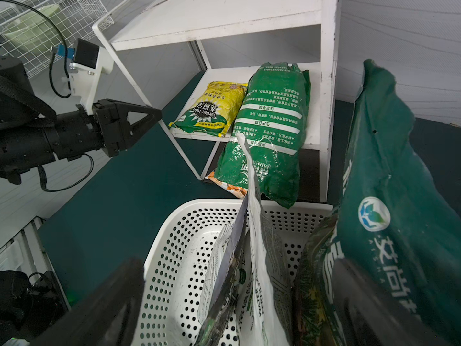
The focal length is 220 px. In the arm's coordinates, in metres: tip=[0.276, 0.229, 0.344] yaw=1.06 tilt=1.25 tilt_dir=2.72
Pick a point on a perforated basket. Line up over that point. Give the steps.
Perforated basket: at (185, 226)
Where the gripper would land: below the picture
Gap right in the picture ≈ -0.174 m
Gap up in the picture ≈ 0.173 m
Picture right, in the arm's axes = (cos(yaw), sin(yaw)) = (cos(1.06), sin(1.06)) = (0.489, 0.872)
Picture up, in the arm's axes = (-sin(yaw), cos(yaw)) = (-0.872, 0.489)
Move = gap right * picture right + gap up * picture up = -0.174 * (0.489, 0.872) + 0.173 * (-0.872, 0.489) = (-0.236, -0.067) m
New position = tip + move = (0.276, 0.229) + (-0.236, -0.067) = (0.040, 0.162) m
Length of the move = sqrt((-0.236)^2 + (-0.067)^2) = 0.245 m
Lined up already (within 0.02 m)? 0.245 >= 0.02, so no
